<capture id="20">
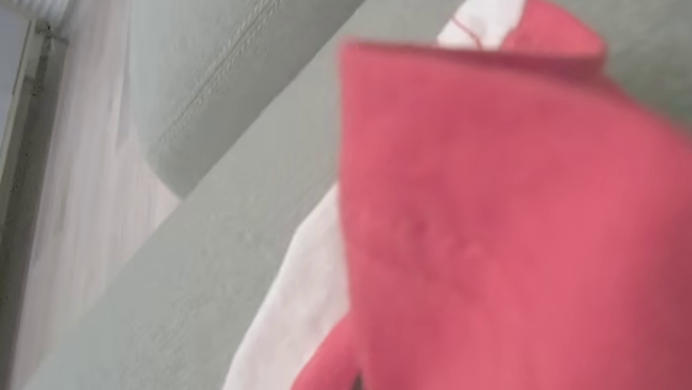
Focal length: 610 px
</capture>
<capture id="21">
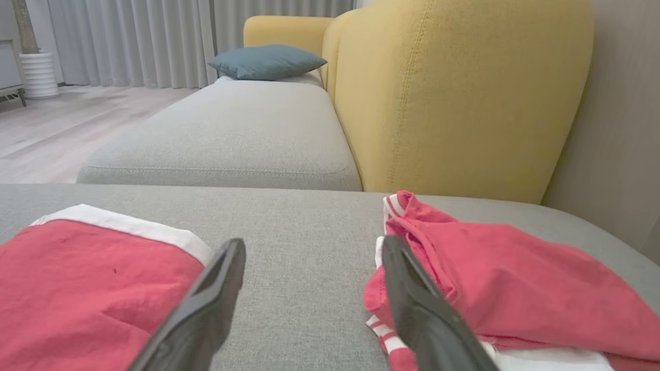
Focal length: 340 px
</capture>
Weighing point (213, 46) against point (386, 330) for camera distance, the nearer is point (386, 330).
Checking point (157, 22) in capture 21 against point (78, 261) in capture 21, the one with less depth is point (78, 261) in capture 21.
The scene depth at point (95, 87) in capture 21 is 3463 mm.
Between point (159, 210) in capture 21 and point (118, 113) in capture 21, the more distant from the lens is point (118, 113) in capture 21.
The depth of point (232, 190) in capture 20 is 262 mm.
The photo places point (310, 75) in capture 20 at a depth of 249 mm.
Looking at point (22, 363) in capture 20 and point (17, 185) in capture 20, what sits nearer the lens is point (22, 363) in capture 20.
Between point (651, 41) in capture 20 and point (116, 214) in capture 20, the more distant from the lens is point (116, 214) in capture 20.
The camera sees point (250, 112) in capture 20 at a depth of 453 mm.
